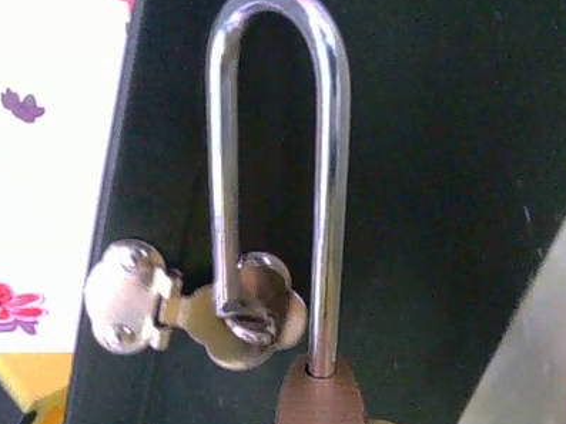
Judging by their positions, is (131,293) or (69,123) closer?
(131,293)

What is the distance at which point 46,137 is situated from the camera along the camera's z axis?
23.11 inches

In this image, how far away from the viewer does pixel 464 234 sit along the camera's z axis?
111mm

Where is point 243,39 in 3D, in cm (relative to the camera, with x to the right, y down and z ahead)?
(-0.6, -2.7, 9.0)

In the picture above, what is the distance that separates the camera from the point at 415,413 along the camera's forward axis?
0.126 metres

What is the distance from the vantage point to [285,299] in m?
0.109

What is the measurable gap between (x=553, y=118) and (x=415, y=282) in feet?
0.137

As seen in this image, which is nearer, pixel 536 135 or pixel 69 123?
pixel 536 135

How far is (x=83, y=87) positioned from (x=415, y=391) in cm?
52.2

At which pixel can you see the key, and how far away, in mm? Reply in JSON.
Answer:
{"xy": [193, 319], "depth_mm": 107}

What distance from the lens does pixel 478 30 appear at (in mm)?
97

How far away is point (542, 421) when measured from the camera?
0.100 m

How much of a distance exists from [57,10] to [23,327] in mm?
402

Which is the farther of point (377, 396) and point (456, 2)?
point (377, 396)

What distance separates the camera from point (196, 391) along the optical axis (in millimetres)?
116

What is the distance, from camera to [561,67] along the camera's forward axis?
0.099 metres

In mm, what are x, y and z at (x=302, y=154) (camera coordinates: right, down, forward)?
(4, -10, 101)
